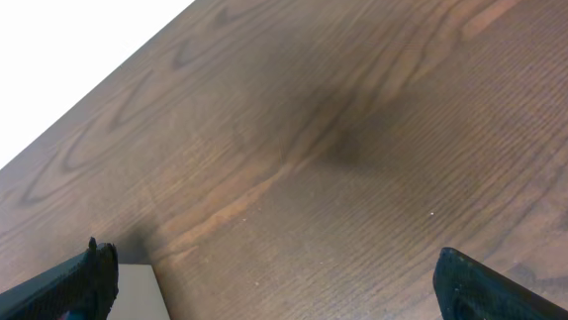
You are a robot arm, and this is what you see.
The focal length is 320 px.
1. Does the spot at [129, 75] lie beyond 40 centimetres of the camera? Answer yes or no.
yes
